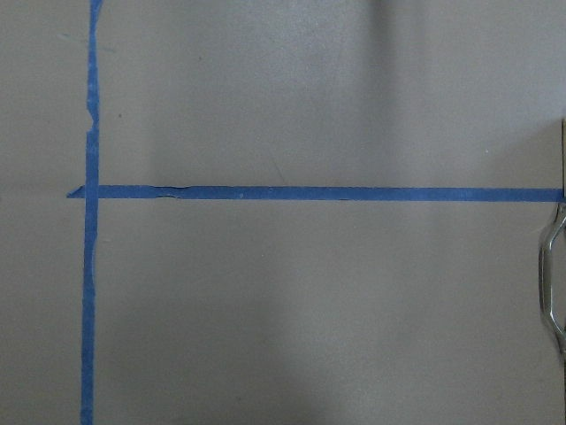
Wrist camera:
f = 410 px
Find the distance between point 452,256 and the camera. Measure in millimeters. Point 452,256 sits about 307 millimeters away.
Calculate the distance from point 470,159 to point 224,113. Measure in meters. Close to 0.189 meters.
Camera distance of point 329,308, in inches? It's roughly 12.1 inches from the lens.
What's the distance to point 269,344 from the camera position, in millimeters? 309 millimeters, roughly.
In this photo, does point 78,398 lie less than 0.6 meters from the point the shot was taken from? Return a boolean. true
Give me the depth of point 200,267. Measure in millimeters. That's 309 millimeters.
